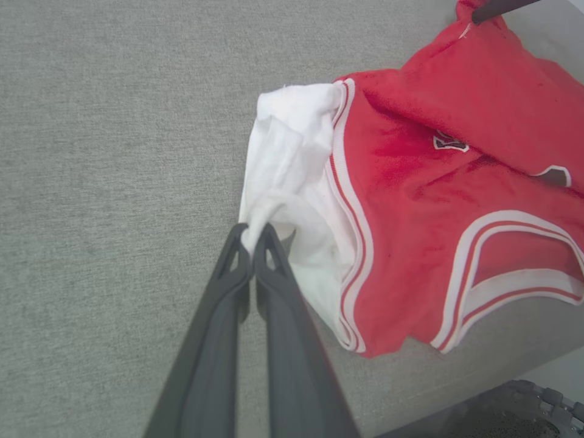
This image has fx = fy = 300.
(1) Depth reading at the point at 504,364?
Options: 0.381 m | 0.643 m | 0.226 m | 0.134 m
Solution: 0.226 m
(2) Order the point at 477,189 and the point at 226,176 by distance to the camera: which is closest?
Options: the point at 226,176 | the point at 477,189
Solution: the point at 226,176
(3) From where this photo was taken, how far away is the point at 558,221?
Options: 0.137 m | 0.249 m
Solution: 0.249 m
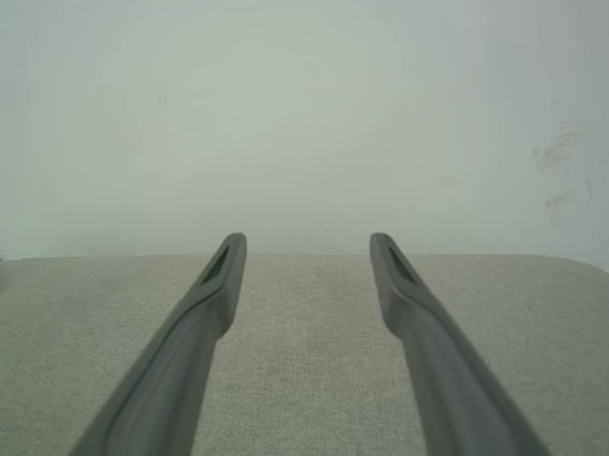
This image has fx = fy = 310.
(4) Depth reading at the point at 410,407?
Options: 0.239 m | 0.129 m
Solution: 0.239 m
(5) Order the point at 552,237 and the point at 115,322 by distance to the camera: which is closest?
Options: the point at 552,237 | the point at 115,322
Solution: the point at 115,322
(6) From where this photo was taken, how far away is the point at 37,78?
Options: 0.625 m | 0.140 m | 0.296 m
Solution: 0.625 m
